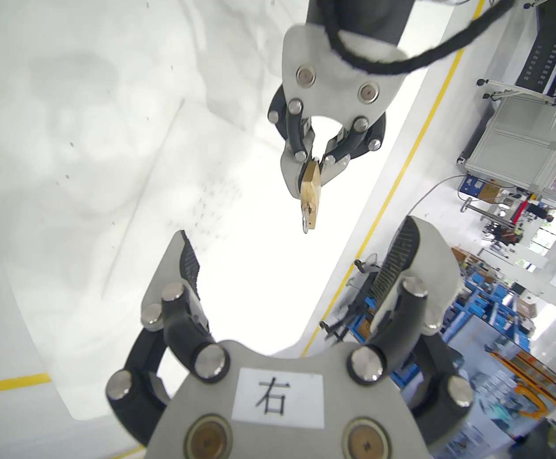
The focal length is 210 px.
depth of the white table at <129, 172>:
23 centimetres
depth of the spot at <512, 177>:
208 centimetres
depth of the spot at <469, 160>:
239 centimetres
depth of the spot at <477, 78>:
179 centimetres
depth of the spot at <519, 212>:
355 centimetres
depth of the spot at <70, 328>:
29 centimetres
